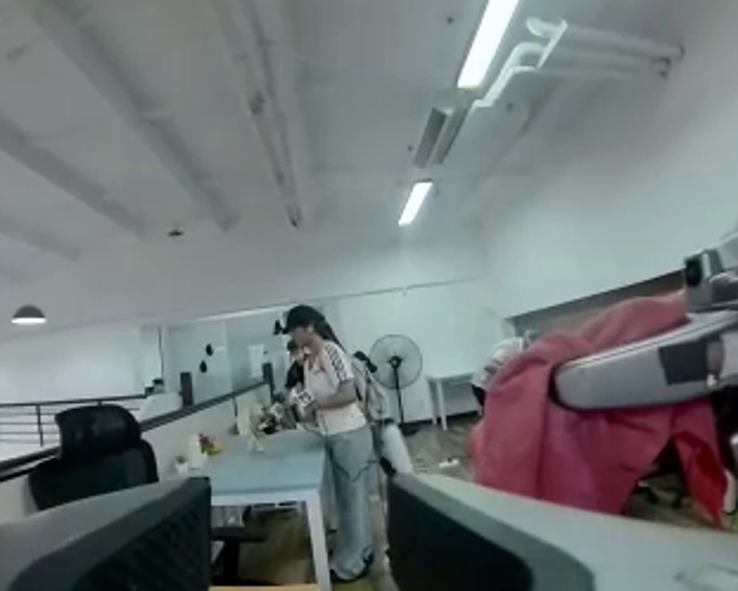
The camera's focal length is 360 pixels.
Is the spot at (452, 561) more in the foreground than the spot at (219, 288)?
Yes
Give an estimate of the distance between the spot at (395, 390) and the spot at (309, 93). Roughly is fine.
13 ft
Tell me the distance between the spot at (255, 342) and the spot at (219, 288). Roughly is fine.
3 ft
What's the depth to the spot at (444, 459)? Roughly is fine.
12 ft
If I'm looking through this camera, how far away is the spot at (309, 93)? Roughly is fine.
9 ft
